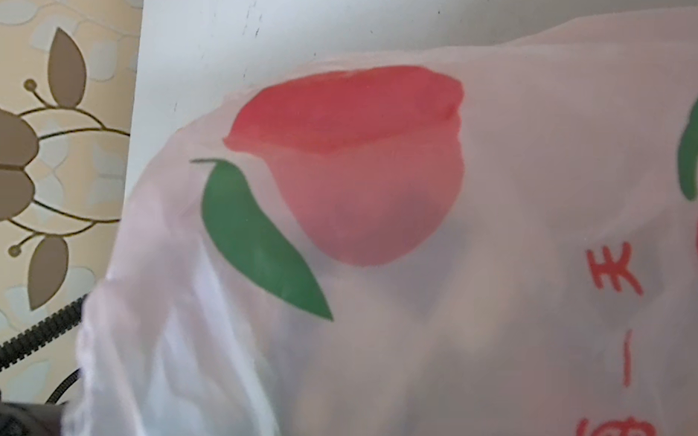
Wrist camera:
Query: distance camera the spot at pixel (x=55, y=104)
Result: Approximately 721 millimeters
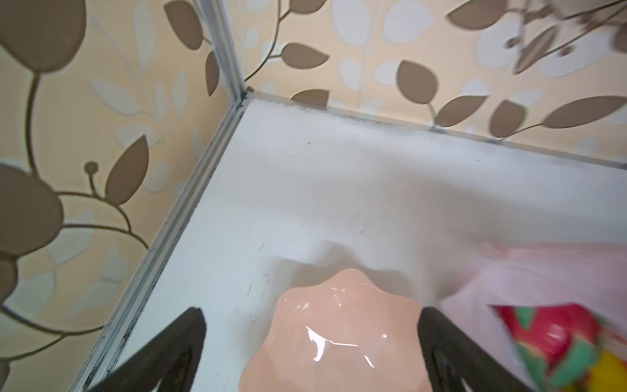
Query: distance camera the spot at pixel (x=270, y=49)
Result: Approximately 492 millimeters
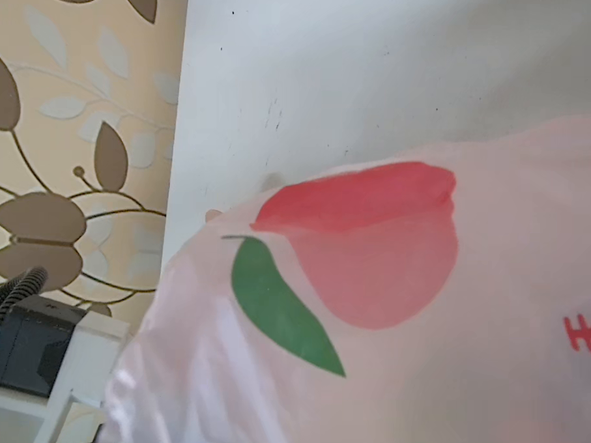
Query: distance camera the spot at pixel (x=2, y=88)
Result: Approximately 697 millimeters
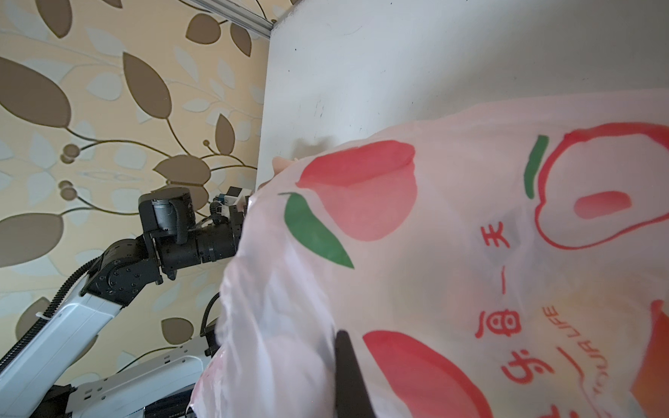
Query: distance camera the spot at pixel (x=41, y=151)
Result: Approximately 547 millimeters
